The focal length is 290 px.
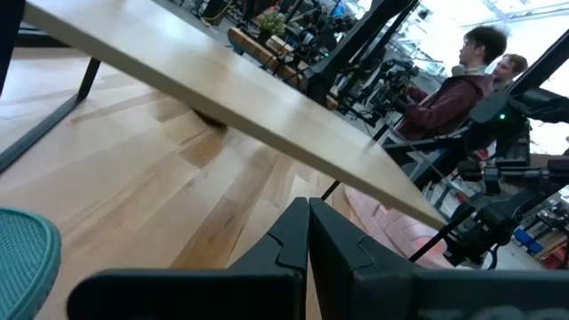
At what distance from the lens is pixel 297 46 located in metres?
1.917

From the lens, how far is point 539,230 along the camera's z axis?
11.577 ft

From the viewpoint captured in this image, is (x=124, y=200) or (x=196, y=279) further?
(x=124, y=200)

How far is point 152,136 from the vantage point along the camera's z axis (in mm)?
391

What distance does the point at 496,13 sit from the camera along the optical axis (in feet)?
10.277

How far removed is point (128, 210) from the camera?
0.276 metres

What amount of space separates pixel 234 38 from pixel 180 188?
151.3 centimetres

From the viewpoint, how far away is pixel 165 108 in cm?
47.3

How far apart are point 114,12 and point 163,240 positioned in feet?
0.647

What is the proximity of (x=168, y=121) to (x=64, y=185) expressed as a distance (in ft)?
0.678

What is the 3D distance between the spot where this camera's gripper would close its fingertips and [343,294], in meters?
0.046

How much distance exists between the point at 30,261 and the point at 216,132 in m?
0.390

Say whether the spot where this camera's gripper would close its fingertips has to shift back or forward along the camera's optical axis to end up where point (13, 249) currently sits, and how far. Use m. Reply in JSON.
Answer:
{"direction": "forward", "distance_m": 0.023}

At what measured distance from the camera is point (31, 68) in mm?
352

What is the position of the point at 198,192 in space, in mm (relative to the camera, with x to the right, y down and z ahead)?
(-109, 37, 358)

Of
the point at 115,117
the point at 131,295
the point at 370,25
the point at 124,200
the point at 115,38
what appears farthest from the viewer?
the point at 370,25

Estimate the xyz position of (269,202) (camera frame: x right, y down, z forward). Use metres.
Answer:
(-0.025, 0.060, 0.435)

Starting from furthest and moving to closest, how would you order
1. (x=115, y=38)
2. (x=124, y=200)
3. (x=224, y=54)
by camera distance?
1. (x=224, y=54)
2. (x=124, y=200)
3. (x=115, y=38)

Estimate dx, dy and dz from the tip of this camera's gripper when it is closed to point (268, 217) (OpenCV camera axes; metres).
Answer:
(-0.034, 0.058, 0.295)

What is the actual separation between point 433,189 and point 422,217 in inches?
19.39

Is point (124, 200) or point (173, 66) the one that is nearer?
point (173, 66)

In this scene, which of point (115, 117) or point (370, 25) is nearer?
point (115, 117)

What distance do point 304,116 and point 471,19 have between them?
377.2 centimetres

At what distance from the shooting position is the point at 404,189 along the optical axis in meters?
0.334

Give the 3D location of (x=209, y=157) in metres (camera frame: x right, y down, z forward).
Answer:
(-0.115, -0.007, 0.432)

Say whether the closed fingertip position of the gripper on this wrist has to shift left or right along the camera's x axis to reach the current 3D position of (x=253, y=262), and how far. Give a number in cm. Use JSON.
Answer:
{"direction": "left", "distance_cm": 1.7}

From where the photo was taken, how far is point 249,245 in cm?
33.6
